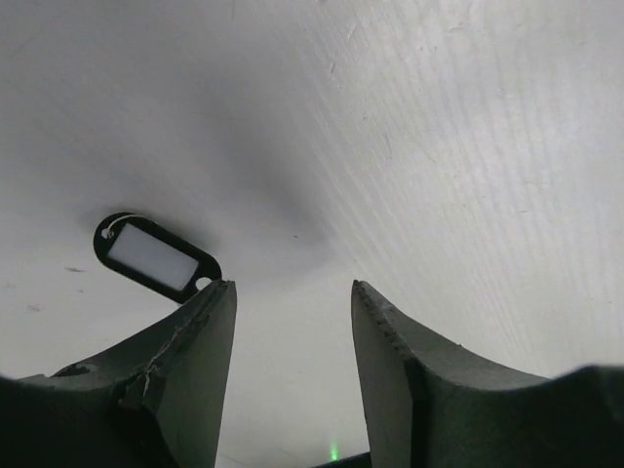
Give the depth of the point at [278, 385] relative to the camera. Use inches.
around 9.9 in

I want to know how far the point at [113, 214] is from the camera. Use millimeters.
around 148 mm

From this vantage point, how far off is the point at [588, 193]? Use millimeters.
around 159 mm

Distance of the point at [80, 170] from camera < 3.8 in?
nope

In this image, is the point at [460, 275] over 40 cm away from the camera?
nope

